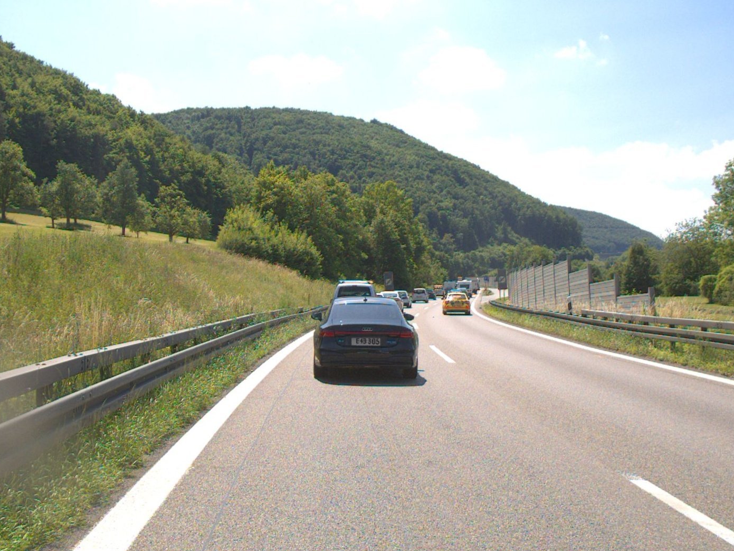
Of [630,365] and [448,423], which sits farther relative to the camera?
[630,365]

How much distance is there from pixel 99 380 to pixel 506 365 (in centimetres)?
1171

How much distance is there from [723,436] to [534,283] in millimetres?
44484

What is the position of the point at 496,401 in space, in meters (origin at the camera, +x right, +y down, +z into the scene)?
(1.85, 1.72, 12.36)

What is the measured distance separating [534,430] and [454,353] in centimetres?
1190

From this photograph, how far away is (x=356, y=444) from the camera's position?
8634mm

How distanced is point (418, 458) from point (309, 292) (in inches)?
2394

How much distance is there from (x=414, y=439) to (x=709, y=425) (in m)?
3.84

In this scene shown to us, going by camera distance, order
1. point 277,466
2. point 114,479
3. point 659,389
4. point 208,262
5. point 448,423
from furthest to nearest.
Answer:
1. point 208,262
2. point 659,389
3. point 448,423
4. point 277,466
5. point 114,479

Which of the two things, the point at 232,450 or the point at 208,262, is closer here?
the point at 232,450

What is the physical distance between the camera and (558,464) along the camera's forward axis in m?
7.88

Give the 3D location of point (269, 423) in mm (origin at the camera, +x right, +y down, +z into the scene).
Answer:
(-1138, 1662, 9942)

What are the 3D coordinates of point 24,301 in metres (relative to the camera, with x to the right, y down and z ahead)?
(-7.98, 0.58, 19.42)

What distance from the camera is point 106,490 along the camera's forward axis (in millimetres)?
6176

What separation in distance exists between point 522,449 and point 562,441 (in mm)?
774

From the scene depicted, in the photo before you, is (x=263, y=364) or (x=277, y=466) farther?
(x=263, y=364)

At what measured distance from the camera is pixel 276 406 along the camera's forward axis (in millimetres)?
11649

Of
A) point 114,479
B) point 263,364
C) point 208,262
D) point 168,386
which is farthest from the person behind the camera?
point 208,262

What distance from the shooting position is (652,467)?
25.7ft

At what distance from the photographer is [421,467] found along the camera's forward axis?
298 inches

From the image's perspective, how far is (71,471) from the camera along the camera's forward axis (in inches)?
239

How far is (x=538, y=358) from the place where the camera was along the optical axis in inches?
806

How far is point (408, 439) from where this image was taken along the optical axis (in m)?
9.00
